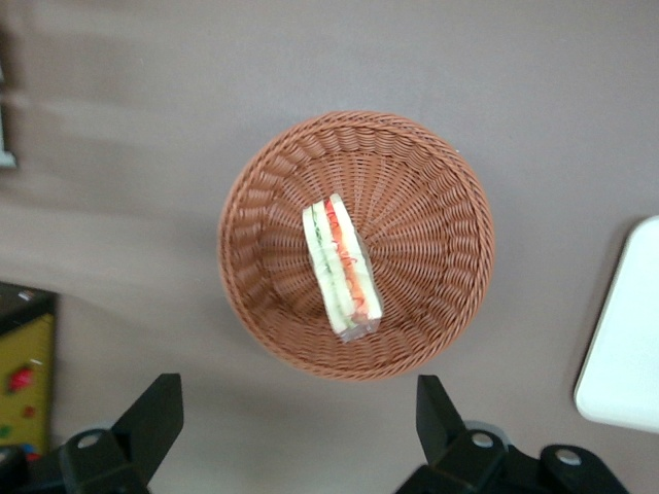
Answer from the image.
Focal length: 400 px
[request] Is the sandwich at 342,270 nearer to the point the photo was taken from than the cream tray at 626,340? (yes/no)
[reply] Yes.
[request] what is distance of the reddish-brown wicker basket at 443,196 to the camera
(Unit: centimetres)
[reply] 44.3 centimeters.
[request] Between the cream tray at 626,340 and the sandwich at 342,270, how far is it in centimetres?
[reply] 38.5 centimeters.
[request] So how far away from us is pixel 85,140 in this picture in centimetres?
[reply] 45.8 centimeters.
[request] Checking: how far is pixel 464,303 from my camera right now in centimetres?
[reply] 43.6 centimeters.
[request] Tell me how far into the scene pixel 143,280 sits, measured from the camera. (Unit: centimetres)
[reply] 49.1 centimeters.
